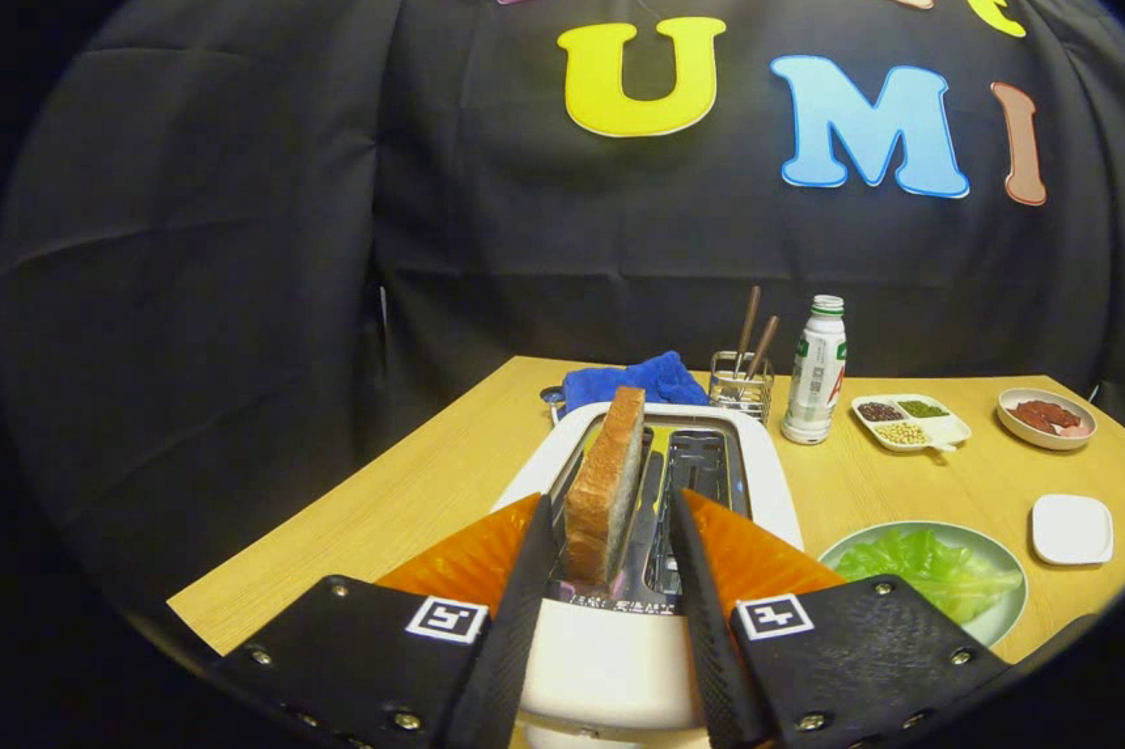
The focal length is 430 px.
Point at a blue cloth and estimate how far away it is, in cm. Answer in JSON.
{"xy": [660, 375], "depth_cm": 53.4}
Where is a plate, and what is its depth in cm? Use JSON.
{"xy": [946, 427], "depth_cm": 45.3}
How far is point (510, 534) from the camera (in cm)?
10.9
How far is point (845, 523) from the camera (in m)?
0.333
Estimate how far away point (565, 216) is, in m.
0.724
